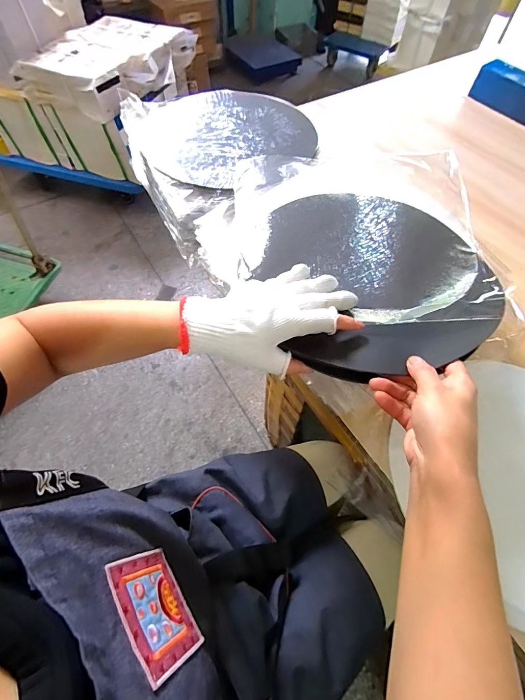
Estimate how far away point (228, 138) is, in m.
0.578
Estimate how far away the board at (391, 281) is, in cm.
40.4
